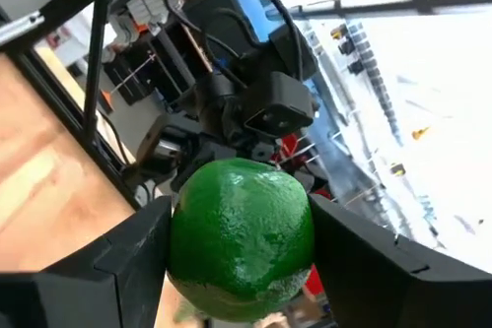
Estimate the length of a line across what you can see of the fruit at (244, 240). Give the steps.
True span ≈ 4.0 cm
Endpoints: (170, 234), (313, 246)
Apparent span = √((313 - 170)² + (246 - 234)²) = 144 px
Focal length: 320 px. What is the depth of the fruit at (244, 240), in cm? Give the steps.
Distance from the camera = focal length × true span / apparent span = 320 × 4.0 / 144 = 8.9 cm
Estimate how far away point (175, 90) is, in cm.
369.8
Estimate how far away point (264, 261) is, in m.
0.081
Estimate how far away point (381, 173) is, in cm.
459.1
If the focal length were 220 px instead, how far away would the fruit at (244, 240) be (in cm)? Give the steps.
Distance from the camera = focal length × true span / apparent span = 220 × 4.0 / 144 = 6.1 cm
